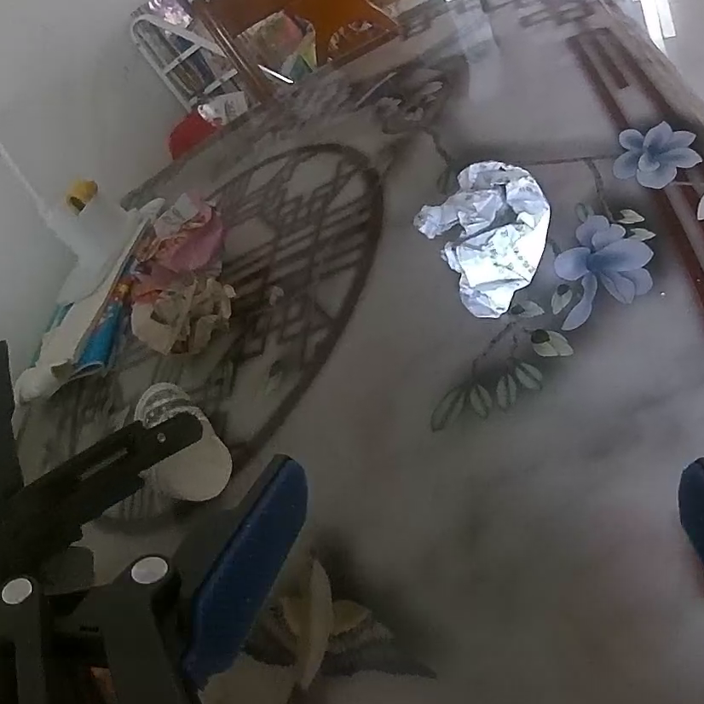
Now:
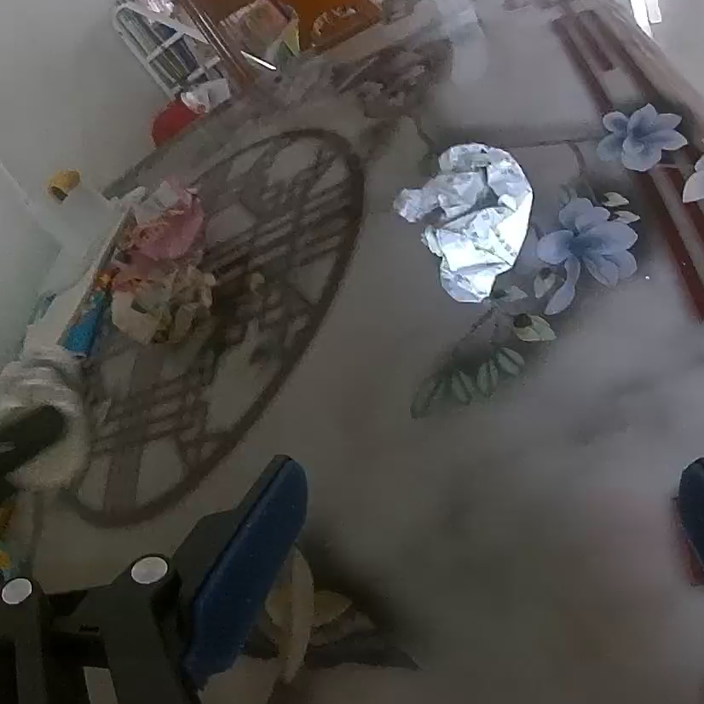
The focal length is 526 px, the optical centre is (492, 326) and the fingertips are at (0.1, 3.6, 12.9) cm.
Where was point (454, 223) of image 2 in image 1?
[473, 239]
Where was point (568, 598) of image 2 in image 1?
[581, 609]
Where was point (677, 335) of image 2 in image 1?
[691, 351]
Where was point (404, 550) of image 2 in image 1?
[422, 561]
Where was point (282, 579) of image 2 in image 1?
[297, 587]
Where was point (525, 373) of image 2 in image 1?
[543, 388]
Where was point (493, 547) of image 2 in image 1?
[509, 559]
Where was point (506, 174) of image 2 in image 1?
[524, 191]
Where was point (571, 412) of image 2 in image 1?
[587, 426]
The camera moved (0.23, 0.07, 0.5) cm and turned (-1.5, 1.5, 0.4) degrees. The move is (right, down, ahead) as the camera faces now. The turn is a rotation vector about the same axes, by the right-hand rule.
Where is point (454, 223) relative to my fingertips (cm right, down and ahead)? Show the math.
Same point in image 1: (473, 239)
Lens distortion: small
Corrected for the turn = (473, 239) rotated by (1.5, -1.5, -0.4) degrees = (458, 225)
Parallax in x = 458 - 454 = 4 px, too small to triangulate
Depth by eye ≈ 25.2 cm
Right of the camera = (x - centre x) · depth / focal length = (454 - 492) · 25.2 / 526 = -1.8 cm
Down from the camera = (y - centre y) · depth / focal length = (223 - 326) · 25.2 / 526 = -4.9 cm
Offset = (right, down, depth) - fingertips = (-1.8, -4.9, 25.2) - (0.1, 3.6, 12.9) = (-1.9, -8.5, 12.3) cm
Between the fingers? no
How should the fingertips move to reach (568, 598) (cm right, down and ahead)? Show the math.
Same point in image 1: (581, 609)
Lens distortion: too large to triangulate
Depth by eye ≈ 17.7 cm
Right of the camera ≈ 2.9 cm
Down from the camera ≈ 10.3 cm
Offset = (right, down, depth) - fingertips = (2.9, 10.3, 17.7) - (0.1, 3.6, 12.9) = (2.8, 6.7, 4.8) cm
Between the fingers? no
